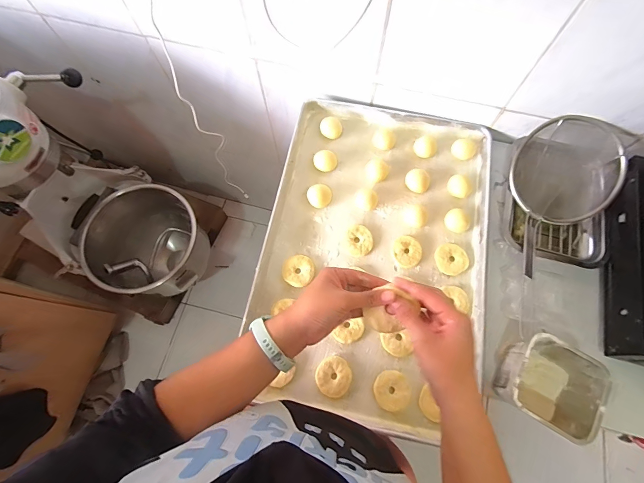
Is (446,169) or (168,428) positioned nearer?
(168,428)

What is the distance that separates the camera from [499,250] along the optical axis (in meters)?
0.613

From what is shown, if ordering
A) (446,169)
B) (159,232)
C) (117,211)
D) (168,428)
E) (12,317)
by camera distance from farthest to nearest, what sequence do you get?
(159,232)
(117,211)
(12,317)
(446,169)
(168,428)

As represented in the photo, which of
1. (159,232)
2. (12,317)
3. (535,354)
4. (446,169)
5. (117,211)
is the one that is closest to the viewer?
(535,354)

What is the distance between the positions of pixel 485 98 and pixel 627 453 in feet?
4.289

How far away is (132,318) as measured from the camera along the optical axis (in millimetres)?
1259

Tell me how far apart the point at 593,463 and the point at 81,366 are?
1662 mm

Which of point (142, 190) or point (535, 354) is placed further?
point (142, 190)

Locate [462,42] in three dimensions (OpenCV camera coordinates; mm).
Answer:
(236, -336, 549)

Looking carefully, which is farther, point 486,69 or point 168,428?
point 486,69

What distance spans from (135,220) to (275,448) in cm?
107.1

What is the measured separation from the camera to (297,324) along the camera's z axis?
0.351 m

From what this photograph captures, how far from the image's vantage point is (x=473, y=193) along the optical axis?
65.9 cm

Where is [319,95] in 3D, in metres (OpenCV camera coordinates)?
(-0.006, -0.325, 0.729)

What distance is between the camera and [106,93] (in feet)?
3.090

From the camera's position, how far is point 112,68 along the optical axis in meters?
0.887

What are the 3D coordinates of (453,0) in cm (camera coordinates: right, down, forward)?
(19.7, -36.2, 48.9)

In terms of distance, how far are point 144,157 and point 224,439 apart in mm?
1233

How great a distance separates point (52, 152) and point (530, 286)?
0.964m

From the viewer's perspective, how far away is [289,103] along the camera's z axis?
30.48 inches

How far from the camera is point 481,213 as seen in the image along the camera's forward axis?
2.056 feet

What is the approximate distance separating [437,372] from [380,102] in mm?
564

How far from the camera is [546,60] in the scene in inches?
20.35
